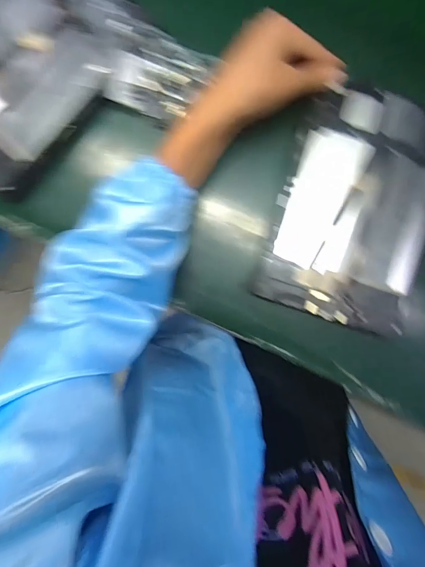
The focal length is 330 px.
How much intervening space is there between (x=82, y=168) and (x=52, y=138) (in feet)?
0.135

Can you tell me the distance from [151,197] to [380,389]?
0.435m

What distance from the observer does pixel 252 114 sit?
0.960 ft

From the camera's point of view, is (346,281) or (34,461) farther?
(346,281)

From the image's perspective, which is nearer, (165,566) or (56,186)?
(165,566)

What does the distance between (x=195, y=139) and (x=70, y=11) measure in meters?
0.202

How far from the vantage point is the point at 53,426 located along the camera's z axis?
22.8 cm

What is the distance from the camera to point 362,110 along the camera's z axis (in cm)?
31.2

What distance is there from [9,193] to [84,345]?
196mm

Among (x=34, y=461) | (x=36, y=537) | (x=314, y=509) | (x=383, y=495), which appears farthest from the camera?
(x=383, y=495)

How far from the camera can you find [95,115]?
0.345m

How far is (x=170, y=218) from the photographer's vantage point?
0.991 feet

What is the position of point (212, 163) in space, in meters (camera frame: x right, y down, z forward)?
(0.001, -0.114, 0.305)

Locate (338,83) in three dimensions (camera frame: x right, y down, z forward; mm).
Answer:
(126, -199, 309)

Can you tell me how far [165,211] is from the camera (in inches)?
11.70

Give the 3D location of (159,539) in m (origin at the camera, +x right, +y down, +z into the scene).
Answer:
(-0.028, 0.140, 0.197)

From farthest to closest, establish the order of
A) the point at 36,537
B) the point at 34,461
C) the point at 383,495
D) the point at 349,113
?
the point at 383,495
the point at 349,113
the point at 34,461
the point at 36,537

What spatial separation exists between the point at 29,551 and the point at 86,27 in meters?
0.422

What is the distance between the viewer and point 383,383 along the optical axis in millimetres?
489

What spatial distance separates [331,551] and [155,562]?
0.124 meters

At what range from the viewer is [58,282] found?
30.6 centimetres

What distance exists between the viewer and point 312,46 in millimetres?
279
